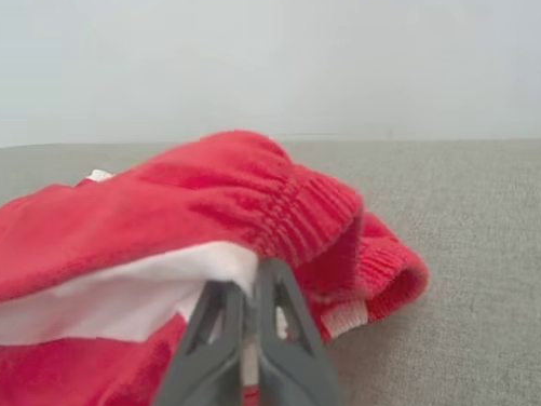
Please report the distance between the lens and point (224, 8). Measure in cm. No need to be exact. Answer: 54 centimeters
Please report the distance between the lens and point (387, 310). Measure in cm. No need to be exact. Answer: 21 centimeters
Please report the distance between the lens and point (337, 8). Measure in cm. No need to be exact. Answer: 50 centimeters
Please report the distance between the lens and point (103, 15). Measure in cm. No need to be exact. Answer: 61 centimeters
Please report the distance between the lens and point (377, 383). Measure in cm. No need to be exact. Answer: 19 centimeters
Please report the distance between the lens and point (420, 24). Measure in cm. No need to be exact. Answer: 48 centimeters
